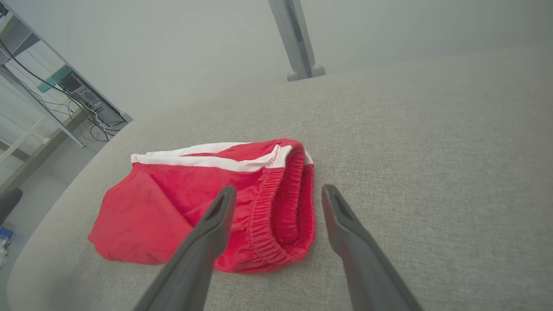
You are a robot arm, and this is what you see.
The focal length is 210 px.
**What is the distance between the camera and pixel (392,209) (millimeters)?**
163

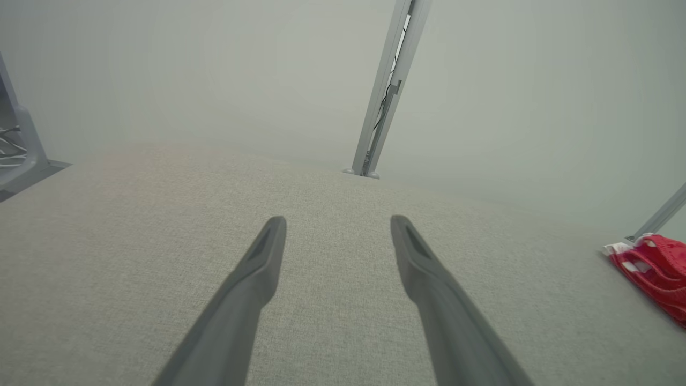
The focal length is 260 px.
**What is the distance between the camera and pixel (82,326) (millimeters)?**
174

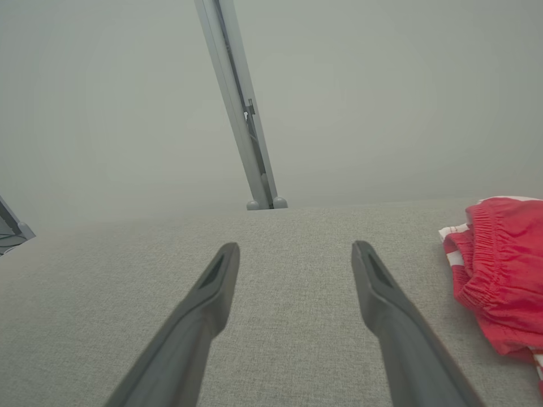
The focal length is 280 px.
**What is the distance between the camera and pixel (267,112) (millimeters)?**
622

